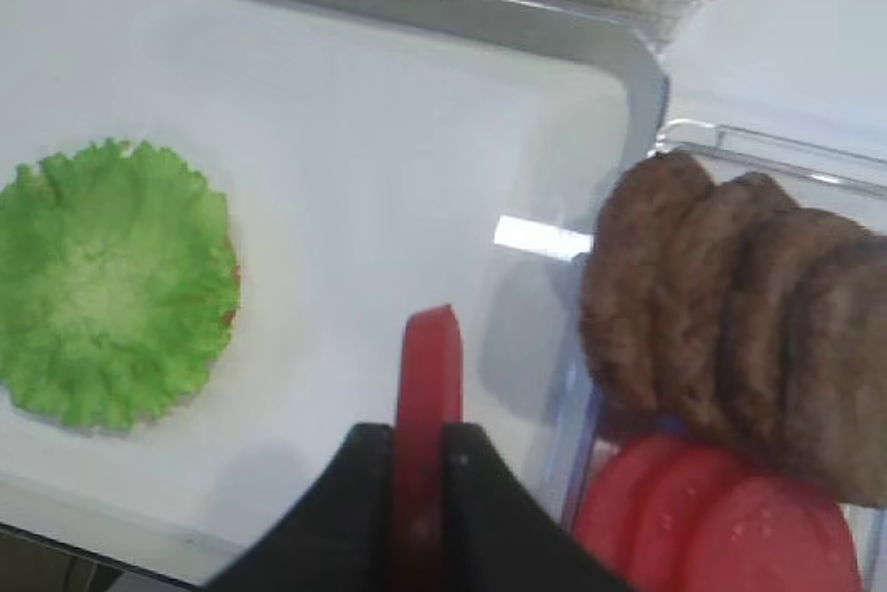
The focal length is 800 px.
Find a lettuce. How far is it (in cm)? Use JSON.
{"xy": [98, 286], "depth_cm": 32.1}
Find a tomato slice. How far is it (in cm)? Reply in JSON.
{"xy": [769, 579], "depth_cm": 27.6}
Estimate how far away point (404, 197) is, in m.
0.337
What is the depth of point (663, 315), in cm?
25.5
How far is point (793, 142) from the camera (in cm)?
32.1
